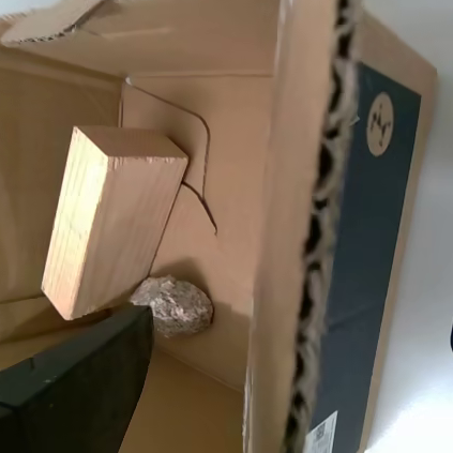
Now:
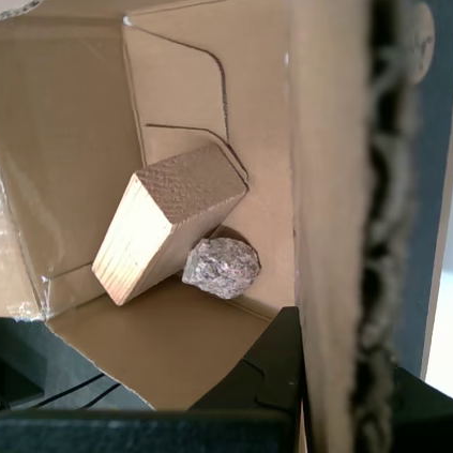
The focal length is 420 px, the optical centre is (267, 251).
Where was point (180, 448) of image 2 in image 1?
on the gripper
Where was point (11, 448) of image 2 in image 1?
on the gripper
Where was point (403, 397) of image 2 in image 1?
on the gripper
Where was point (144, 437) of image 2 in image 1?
on the gripper
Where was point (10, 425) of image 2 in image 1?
on the gripper
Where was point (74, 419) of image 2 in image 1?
on the gripper
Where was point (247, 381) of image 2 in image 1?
on the gripper
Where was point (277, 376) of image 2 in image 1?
on the gripper
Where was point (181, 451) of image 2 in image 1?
on the gripper
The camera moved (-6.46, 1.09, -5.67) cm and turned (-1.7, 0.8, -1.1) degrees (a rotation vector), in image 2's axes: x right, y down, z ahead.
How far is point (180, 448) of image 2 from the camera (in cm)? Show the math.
Match in image 1: it moves with the camera, so can't triangulate
Depth by eye: about 3.5 cm
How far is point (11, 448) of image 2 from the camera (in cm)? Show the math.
Match in image 1: it moves with the camera, so can't triangulate
Depth by eye: about 3.5 cm
